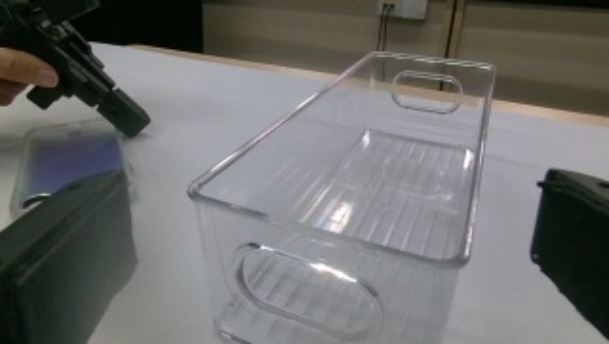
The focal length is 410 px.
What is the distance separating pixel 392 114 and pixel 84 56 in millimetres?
270

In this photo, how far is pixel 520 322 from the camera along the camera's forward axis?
200 millimetres

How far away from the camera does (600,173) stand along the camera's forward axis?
0.326m

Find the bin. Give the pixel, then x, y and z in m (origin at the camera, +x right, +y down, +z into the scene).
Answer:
[349, 213], at (0.029, 0.027, 0.273)

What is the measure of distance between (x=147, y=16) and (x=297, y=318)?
1.509 meters

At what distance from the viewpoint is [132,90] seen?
18.51 inches

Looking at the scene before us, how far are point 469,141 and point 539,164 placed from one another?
56 millimetres

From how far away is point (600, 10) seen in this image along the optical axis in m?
1.244

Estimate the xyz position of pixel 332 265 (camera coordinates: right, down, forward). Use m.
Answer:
(0.009, 0.030, 0.137)

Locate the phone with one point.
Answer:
(71, 160)

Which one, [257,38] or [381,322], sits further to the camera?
[257,38]

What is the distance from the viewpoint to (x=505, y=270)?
0.755 ft

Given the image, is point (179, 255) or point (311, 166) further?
point (311, 166)

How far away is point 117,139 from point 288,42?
1.436 meters

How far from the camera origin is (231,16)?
174.1 centimetres

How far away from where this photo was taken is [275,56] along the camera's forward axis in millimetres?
1740

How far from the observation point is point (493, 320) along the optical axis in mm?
201

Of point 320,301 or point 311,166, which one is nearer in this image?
point 320,301

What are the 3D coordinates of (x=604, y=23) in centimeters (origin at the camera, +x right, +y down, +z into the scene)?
(91.2, -45.2, 125.4)
